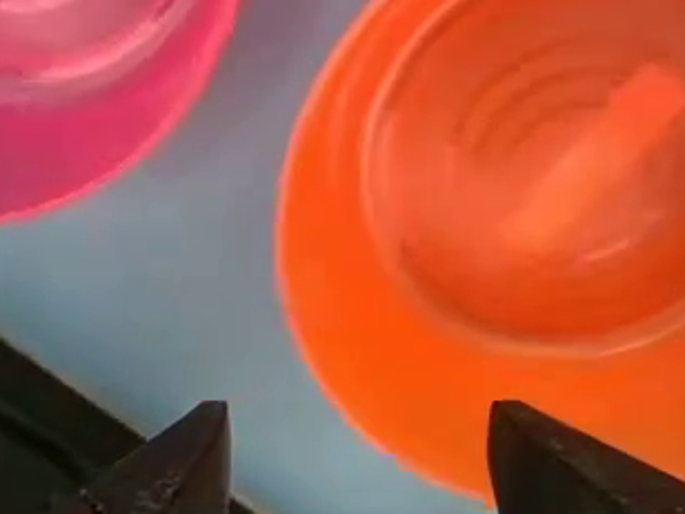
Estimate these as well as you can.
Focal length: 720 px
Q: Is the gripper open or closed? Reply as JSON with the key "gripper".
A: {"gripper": "open"}
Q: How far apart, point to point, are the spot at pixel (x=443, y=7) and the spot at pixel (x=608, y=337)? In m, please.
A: 0.086 metres
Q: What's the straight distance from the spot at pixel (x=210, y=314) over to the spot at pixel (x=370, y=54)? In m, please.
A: 0.076 metres
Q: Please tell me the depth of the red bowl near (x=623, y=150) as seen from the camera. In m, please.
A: 0.157 metres
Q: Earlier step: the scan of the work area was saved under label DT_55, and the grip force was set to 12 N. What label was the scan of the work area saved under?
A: The scan was saved under label DT_55.
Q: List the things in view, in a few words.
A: Orange bowl and plate, pink bowl and plate, gripper fingers, blue-grey surface
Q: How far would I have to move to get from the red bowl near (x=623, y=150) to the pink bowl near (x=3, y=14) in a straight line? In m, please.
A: 0.133 metres
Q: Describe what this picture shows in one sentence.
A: A gripper's two dark fingers are over a blue-grey surface holding an orange bowl on an orange plate, with a similar pink set partly in view at the top left.
